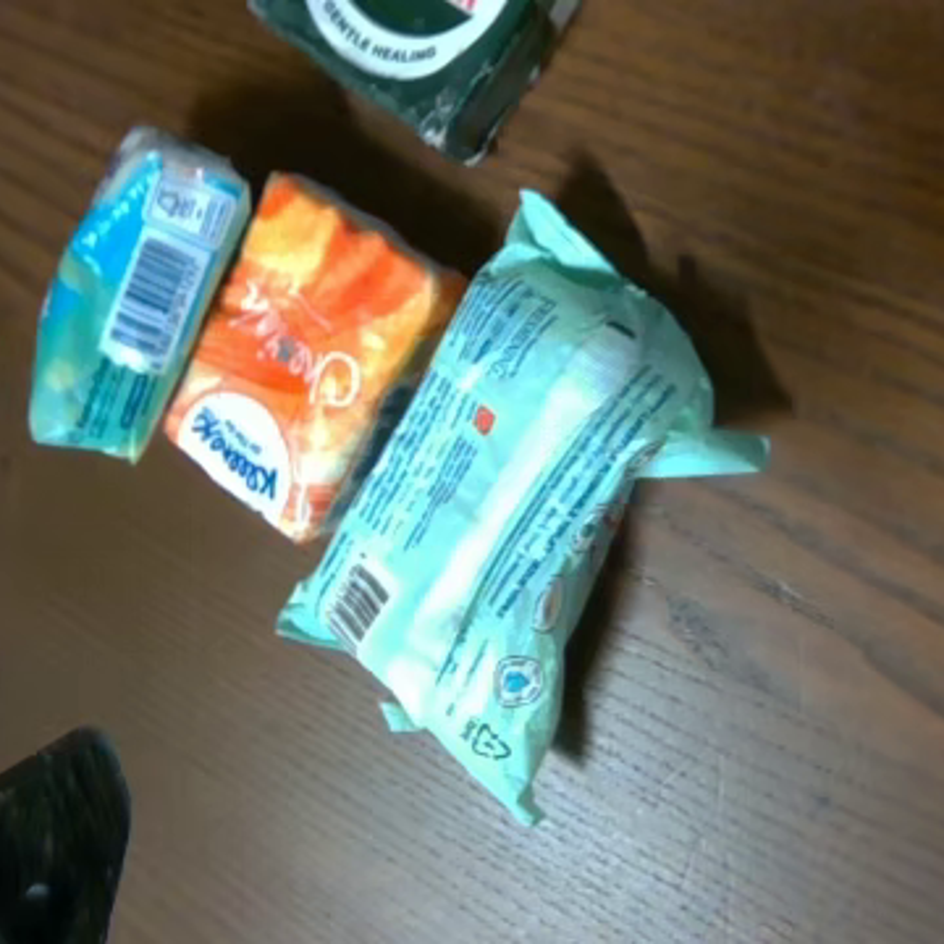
[request] If a visual-servo error is the packet at <153, 245>'s pixel position minus the mint wipes pack at <559, 410>'s, does the x part of that error point left or right?
[reply] left
[request] Would the packet at <153, 245> survive a crop that discards everything to the left of the gripper?
[reply] no
